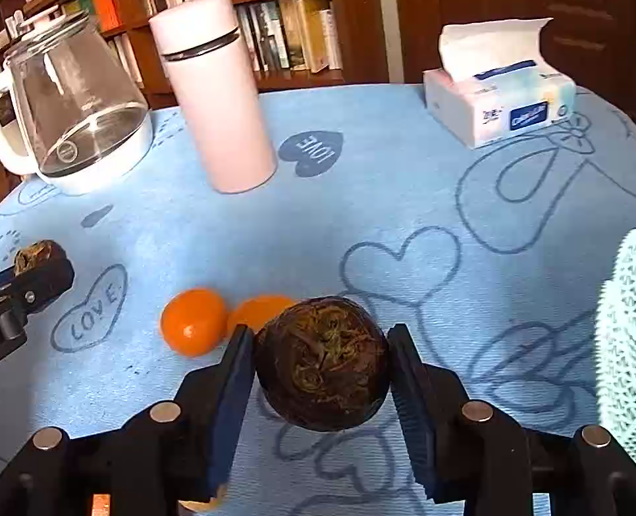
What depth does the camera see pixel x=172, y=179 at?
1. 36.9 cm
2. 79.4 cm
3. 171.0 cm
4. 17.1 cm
1
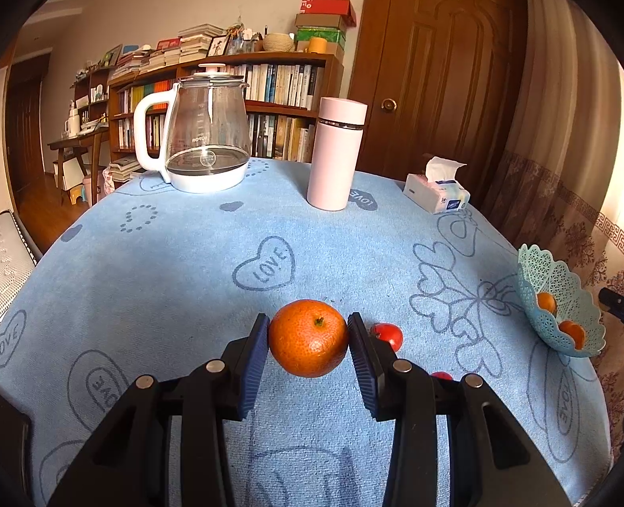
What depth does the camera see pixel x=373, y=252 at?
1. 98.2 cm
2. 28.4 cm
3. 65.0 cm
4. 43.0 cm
2
